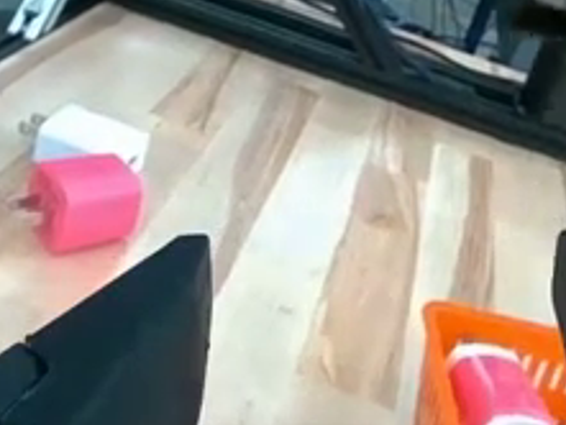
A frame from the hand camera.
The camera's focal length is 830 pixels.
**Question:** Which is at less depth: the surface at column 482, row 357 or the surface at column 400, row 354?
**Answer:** surface at column 482, row 357

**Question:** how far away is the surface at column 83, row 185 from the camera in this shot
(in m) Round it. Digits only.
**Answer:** 0.37

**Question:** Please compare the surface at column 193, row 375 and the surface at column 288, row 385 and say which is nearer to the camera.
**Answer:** surface at column 193, row 375

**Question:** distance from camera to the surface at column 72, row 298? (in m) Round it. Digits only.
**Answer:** 0.36

